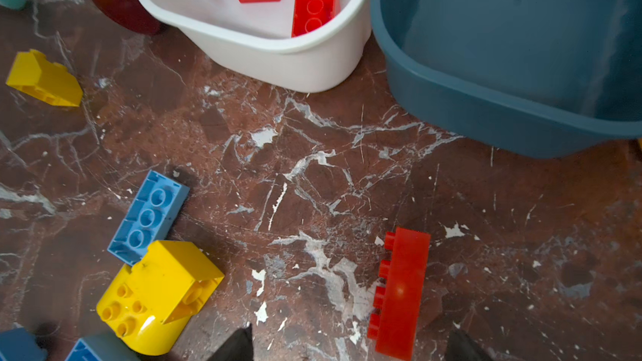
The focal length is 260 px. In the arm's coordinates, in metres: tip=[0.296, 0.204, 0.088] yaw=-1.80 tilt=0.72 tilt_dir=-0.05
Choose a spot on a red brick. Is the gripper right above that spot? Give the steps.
Red brick: pixel (401, 293)
Spot straight below the gripper: (362, 305)
Error right in the image ≈ 0.024 m
Error up in the image ≈ 0.011 m
Image right, in the arm's axes = (cos(yaw), sin(yaw)) = (cos(-1.80), sin(-1.80)) = (-0.227, -0.974)
Image up, in the arm's axes = (-sin(yaw), cos(yaw)) = (0.974, -0.227)
Move = error right · image right + error up · image up = 0.024 · (-0.227, -0.974) + 0.011 · (0.974, -0.227) = (0.005, -0.026) m
New position = tip + move = (0.296, 0.204) + (0.005, -0.026) = (0.301, 0.178) m
Length of the move = √(0.005² + (-0.026)²) = 0.026 m
Lined up (within 0.02 m)? 0.026 ≥ 0.02, so no
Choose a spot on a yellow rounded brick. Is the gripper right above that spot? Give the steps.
Yellow rounded brick: pixel (160, 293)
Spot straight below the gripper: (362, 305)
Error right in the image ≈ -0.122 m
Error up in the image ≈ 0.009 m
Image right, in the arm's axes = (cos(yaw), sin(yaw)) = (cos(-1.80), sin(-1.80)) = (-0.227, -0.974)
Image up, in the arm's axes = (-sin(yaw), cos(yaw)) = (0.974, -0.227)
Move = error right · image right + error up · image up = -0.122 · (-0.227, -0.974) + 0.009 · (0.974, -0.227) = (0.036, 0.117) m
New position = tip + move = (0.296, 0.204) + (0.036, 0.117) = (0.332, 0.321) m
Length of the move = √(0.036² + 0.117²) = 0.122 m
Lined up (within 0.02 m)? 0.122 ≥ 0.02, so no
